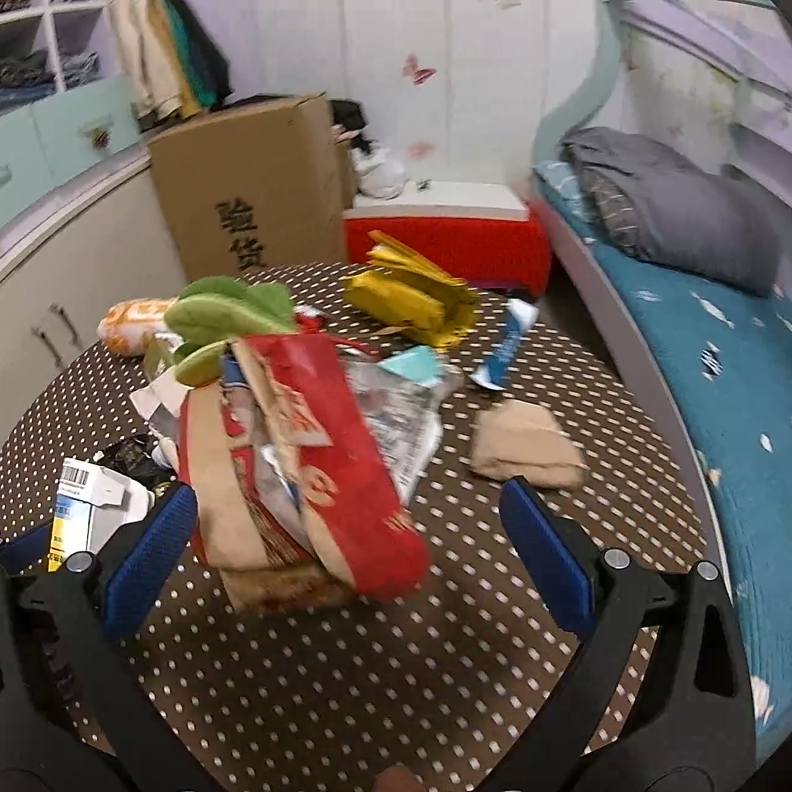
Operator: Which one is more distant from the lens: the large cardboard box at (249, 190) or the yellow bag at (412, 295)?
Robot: Probably the large cardboard box.
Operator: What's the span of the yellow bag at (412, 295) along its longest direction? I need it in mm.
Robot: It measures roughly 90 mm.
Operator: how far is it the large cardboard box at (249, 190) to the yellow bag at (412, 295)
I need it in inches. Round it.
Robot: About 31 in apart.
